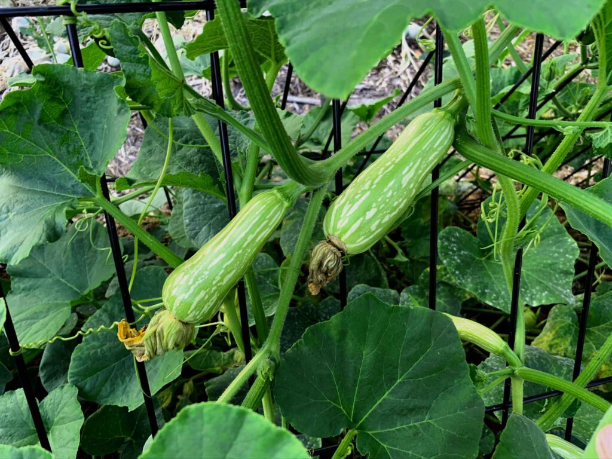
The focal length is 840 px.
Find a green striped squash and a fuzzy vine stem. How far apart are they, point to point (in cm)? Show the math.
Green striped squash: pixel (380, 194), depth ≈ 75.7 cm
Fuzzy vine stem: pixel (284, 299), depth ≈ 80.9 cm
Difference in the image plane ≈ 13.3 cm
Depth difference = 80.9 − 75.7 = 5.2 cm
Total distance = √(difference in the image plane² + depth difference²) = √(13.3² + 5.2²) = 14.3 cm
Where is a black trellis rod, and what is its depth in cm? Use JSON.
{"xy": [118, 255], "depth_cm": 81.1}
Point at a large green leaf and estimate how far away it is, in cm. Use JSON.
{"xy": [534, 272], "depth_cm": 108.7}
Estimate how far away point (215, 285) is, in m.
0.745
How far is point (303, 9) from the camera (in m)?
0.593
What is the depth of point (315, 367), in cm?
81.3
